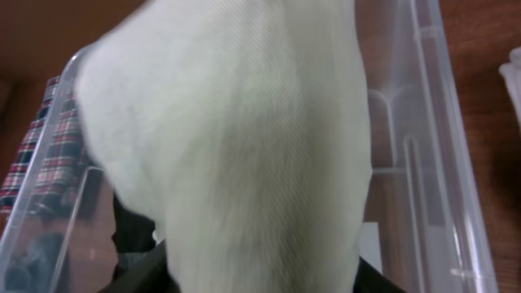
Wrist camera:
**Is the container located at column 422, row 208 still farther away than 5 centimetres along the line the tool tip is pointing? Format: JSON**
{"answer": true}

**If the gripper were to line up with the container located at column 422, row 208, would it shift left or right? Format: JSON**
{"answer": "right"}

